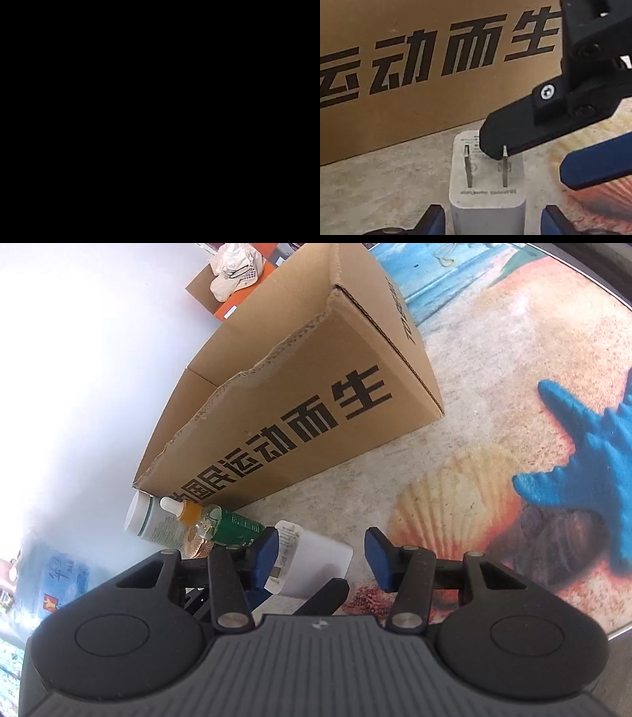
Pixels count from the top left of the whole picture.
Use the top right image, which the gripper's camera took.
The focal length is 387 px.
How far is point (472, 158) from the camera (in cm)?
13.3
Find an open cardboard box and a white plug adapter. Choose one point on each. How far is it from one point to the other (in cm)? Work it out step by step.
Open cardboard box: pixel (345, 18), depth ~ 16.8 cm
White plug adapter: pixel (488, 226), depth ~ 12.4 cm
Gap across the image ~ 10.7 cm
Depth gap = 16.8 - 12.4 = 4.4 cm
Straight-line distance = sqrt(gap across the image**2 + depth gap**2) = sqrt(10.7**2 + 4.4**2) = 11.6 cm
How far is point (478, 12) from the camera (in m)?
0.197
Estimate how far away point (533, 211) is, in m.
0.187
